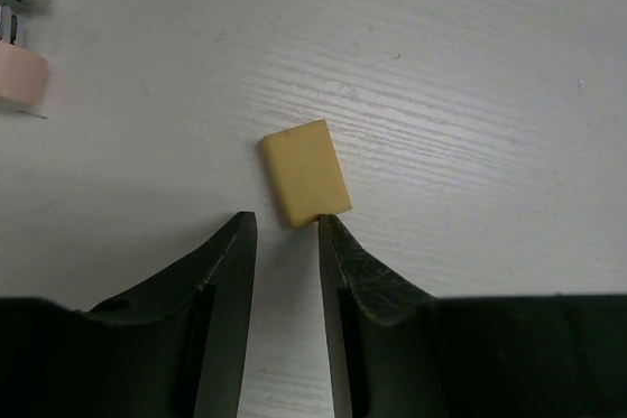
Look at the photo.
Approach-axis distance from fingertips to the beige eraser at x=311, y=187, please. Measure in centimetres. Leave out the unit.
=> 0.6
